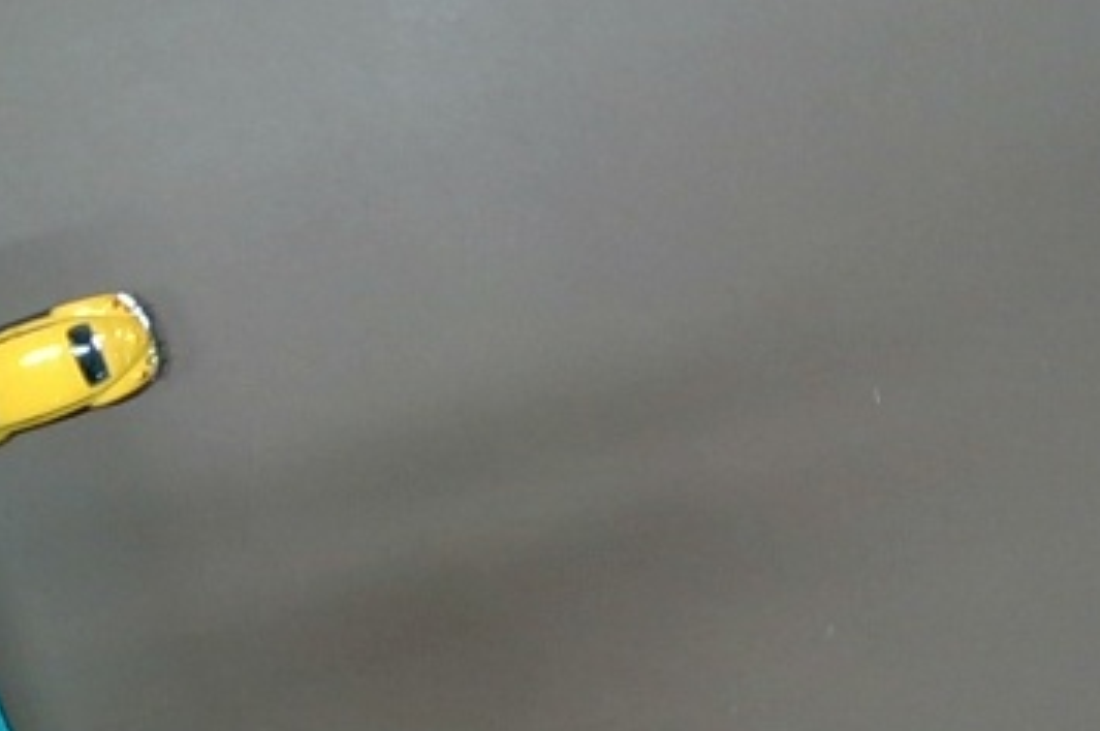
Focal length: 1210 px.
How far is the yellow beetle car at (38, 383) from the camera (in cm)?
50.7
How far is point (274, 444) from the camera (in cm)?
53.6
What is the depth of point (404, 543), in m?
0.545
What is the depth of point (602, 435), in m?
0.536
